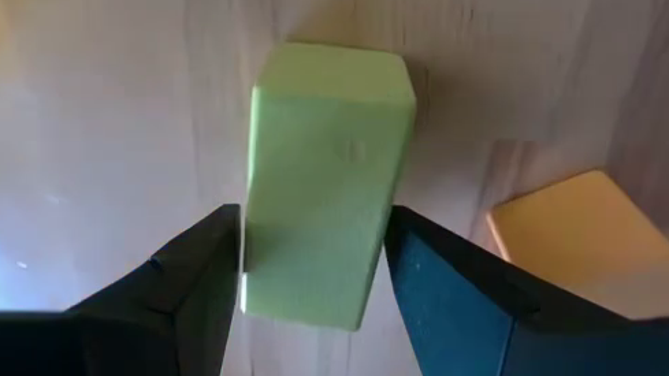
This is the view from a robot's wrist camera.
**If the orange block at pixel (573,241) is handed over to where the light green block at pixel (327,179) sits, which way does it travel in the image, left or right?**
Left

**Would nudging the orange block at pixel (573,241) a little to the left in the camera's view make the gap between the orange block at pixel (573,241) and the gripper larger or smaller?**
Smaller

